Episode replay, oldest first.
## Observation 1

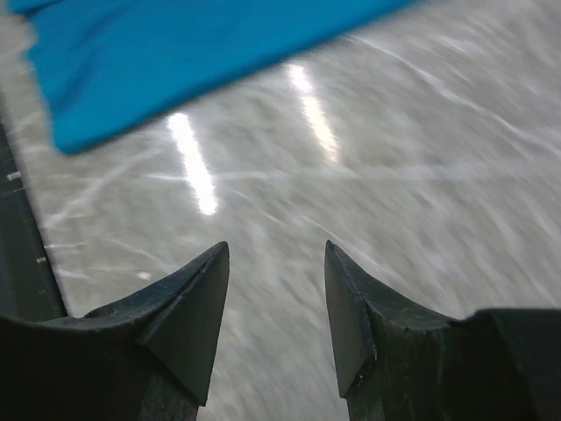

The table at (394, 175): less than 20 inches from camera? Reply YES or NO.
YES

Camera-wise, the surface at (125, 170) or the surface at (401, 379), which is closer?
surface at (401, 379)

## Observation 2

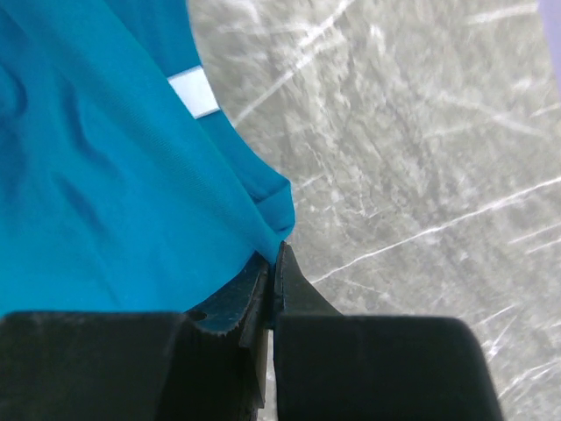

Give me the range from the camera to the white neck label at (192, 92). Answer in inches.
8.1

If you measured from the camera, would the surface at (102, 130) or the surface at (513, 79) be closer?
surface at (102, 130)

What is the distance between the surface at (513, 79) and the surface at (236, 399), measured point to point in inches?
12.1

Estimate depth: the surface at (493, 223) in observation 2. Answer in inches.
11.7

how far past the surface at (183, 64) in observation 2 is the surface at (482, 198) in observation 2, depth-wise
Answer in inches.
3.4

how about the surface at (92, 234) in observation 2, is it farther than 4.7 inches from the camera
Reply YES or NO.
YES

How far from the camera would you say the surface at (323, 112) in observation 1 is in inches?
10.9

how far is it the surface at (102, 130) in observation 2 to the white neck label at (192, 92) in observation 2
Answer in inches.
2.3

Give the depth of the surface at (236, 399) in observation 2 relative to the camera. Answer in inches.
2.5

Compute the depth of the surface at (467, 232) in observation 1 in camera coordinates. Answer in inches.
10.2

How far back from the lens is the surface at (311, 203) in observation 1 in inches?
10.8

